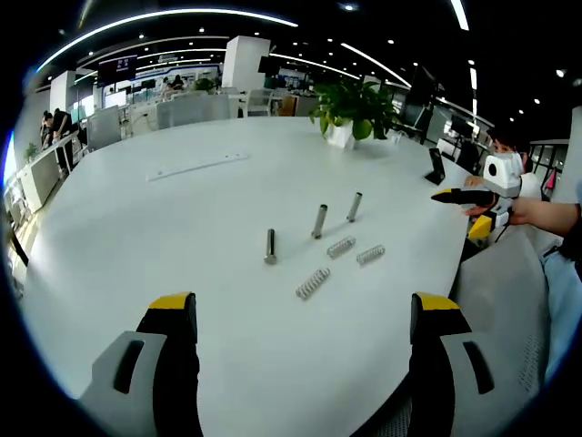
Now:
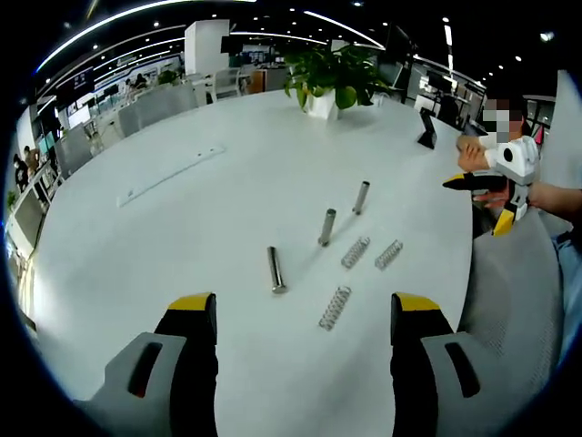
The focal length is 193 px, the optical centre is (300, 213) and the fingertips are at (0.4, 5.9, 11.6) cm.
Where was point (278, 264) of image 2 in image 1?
[274, 241]
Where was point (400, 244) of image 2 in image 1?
[383, 249]
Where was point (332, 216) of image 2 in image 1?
[324, 210]
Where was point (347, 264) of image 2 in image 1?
[332, 254]
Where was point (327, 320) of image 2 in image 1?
[304, 292]
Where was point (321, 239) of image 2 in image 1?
[314, 232]
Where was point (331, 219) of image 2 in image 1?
[323, 213]
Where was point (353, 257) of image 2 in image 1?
[338, 249]
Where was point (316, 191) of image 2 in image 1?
[319, 199]
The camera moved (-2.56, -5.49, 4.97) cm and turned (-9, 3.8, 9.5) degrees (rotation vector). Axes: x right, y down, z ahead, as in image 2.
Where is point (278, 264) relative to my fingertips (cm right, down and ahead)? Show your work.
Same point in image 1: (274, 241)
Lens distortion: small
Without the rotation = (274, 241) rotated by (9, -3.8, -9.5) degrees = (264, 216)
Shift in y = 216 - 264 = -48 px
Pixels from centre = 216 - 213 = 3 px
Depth = (focal length × move down - pixels from centre × move ahead) / shift = (193 × (-5.49) - 3 × 4.97) / (-48) = (-1059.57 - 14.91) / (-48) = -1074.48 / (-48) = 22.4 cm
Right of the camera = (x - centre x) × depth / focal length = (278 - 300) × 22.4 / 193 = -2.6 cm
Down from the camera = (y - centre y) × depth / focal length = (264 - 213) × 22.4 / 193 = 5.9 cm
From the fingertips = (right, down, depth) - fingertips = (-2.6, 5.9, 22.4) - (0.4, 5.9, 11.6) = (-3.0, 0.0, 10.8) cm
Would the fingertips close on that exact spot? no
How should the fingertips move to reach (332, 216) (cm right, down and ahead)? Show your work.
Same point in image 1: (324, 210)
Lens distortion: small
Without the rotation = (324, 210) rotated by (9, -3.8, -9.5) degrees = (308, 177)
Shift in y = 177 - 216 = -39 px
Pixels from centre = 177 - 213 = -36 px
Depth = (focal length × move down - pixels from centre × move ahead) / shift = (193 × (-5.49) - (-36) × 4.97) / (-39) = (-1059.57 - (-178.92)) / (-39) = -880.65 / (-39) = 22.6 cm
Right of the camera = (x - centre x) × depth / focal length = (332 - 300) × 22.6 / 193 = 3.7 cm
Down from the camera = (y - centre y) × depth / focal length = (216 - 213) × 22.6 / 193 = 0.4 cm
From the fingertips = (right, down, depth) - fingertips = (3.7, 0.4, 22.6) - (0.4, 5.9, 11.6) = (3.3, -5.5, 11.0) cm
Would the fingertips close on that exact spot? no
